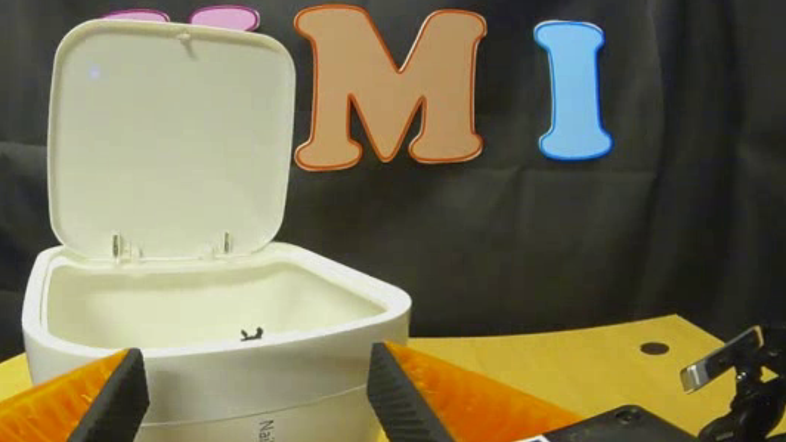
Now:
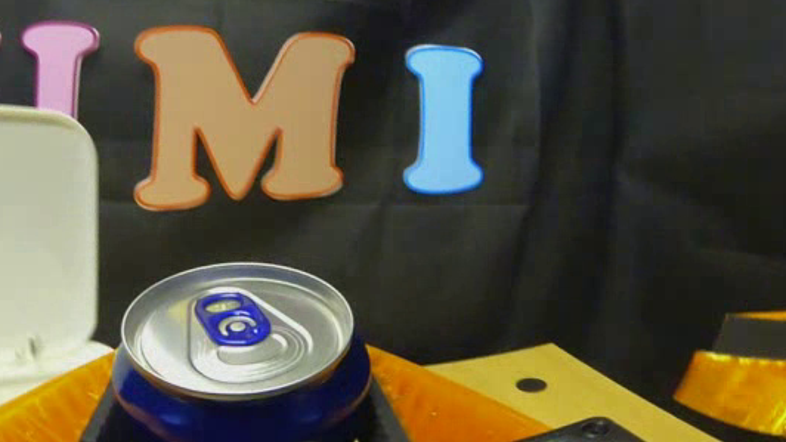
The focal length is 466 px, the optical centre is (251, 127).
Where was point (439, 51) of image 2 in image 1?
[564, 25]
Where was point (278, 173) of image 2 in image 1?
[423, 138]
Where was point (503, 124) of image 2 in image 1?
[627, 94]
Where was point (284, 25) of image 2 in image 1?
[423, 4]
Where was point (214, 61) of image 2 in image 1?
[364, 35]
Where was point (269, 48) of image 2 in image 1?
[411, 23]
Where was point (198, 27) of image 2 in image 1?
[348, 6]
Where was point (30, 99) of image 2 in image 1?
hidden
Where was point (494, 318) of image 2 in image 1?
[625, 285]
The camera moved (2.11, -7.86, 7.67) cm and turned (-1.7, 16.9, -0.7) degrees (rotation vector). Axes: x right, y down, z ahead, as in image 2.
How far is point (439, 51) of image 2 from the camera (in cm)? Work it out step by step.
Same point in image 1: (564, 25)
Lens distortion: too large to triangulate
Depth by eye ≈ 72.8 cm
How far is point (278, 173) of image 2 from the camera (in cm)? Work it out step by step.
Same point in image 1: (423, 138)
Lens distortion: too large to triangulate
Depth by eye ≈ 71.1 cm
